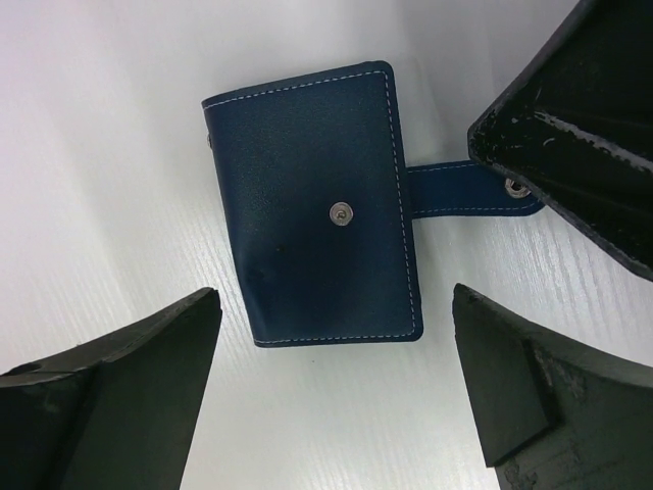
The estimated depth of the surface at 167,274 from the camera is 19.2 centimeters.
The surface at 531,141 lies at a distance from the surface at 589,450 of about 8.2 centimeters.
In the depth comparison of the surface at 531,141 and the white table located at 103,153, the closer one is the surface at 531,141.
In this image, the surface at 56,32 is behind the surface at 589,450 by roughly 11.0 centimeters.
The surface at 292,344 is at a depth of 16.7 centimeters.
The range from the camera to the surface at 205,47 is 16.7 centimeters.
